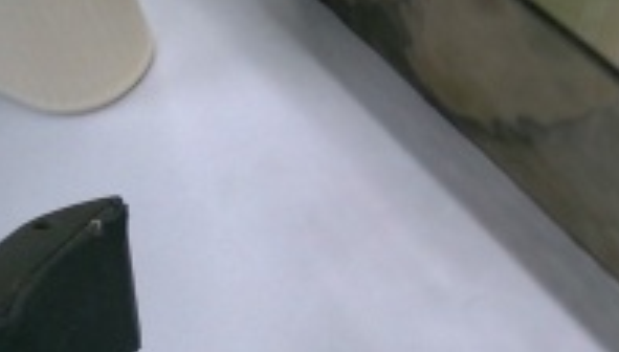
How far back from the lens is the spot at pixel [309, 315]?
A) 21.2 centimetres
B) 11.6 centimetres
A) 21.2 centimetres

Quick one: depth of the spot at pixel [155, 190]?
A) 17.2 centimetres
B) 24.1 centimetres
B) 24.1 centimetres

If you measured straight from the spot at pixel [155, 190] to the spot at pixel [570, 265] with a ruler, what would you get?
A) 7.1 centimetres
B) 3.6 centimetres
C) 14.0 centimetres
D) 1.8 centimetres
C) 14.0 centimetres

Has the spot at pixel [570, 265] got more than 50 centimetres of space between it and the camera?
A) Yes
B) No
B) No

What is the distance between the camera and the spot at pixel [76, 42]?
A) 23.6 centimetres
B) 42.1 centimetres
A) 23.6 centimetres

